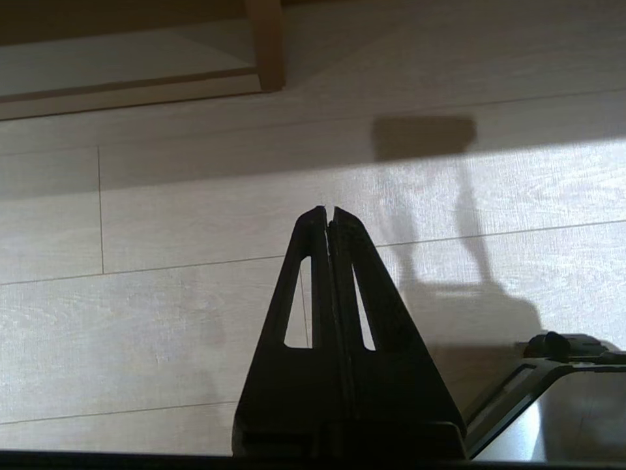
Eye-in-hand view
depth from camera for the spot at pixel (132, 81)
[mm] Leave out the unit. 565
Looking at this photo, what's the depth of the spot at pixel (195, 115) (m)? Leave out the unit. 0.634
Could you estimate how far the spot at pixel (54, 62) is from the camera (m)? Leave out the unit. 0.561
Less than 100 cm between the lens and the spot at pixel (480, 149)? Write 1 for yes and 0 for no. 1
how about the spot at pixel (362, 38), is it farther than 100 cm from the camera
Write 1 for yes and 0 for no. 0
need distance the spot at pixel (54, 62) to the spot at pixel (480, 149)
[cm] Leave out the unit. 61.4
